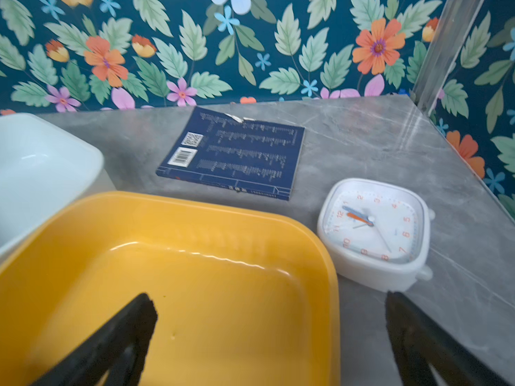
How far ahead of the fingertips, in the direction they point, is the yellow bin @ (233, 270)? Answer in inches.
4.0 inches

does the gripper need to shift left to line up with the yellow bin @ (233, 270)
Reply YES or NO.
YES

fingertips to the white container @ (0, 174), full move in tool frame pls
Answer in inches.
14.9 inches left, 2.6 inches down, 9.2 inches forward

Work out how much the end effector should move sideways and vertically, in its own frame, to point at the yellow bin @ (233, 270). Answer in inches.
1.3 inches left, 3.7 inches down

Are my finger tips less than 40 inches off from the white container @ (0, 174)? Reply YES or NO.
YES

